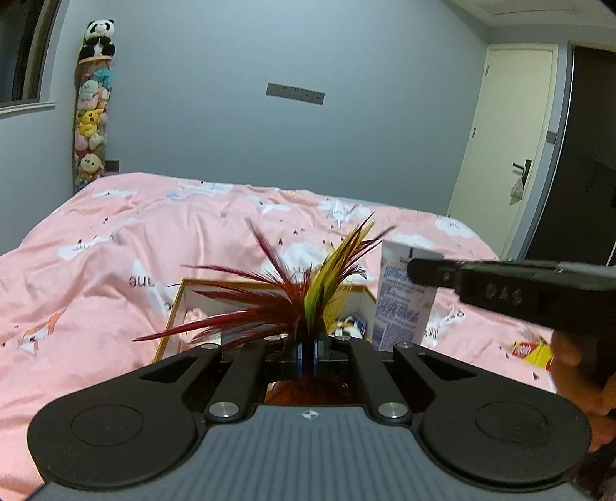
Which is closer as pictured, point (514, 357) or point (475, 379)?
point (475, 379)

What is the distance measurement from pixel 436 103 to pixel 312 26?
1.232 meters

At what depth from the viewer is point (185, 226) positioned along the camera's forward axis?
0.579 meters

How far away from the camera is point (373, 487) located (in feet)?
0.123

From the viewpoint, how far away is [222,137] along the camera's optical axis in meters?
1.892

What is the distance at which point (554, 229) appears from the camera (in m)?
1.535

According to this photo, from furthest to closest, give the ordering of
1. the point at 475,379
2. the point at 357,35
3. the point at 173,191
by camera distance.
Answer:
the point at 357,35 → the point at 173,191 → the point at 475,379

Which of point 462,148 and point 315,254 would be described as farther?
point 462,148

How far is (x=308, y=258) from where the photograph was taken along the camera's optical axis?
637mm

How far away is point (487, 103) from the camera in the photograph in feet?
6.579

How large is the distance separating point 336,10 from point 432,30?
2.919 feet

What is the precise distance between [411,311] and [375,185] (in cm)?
228.1

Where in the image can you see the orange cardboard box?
[171, 320]

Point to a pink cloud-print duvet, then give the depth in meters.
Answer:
(115, 246), 0.425 meters

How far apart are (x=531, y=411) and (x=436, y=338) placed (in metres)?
0.534

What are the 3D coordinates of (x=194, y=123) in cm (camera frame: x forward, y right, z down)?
(179.1, -82.7, -96.1)

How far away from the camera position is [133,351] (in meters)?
0.307

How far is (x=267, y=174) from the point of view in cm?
209.5

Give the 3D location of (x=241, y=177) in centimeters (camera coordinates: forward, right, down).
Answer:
(206.0, -50.9, -60.1)
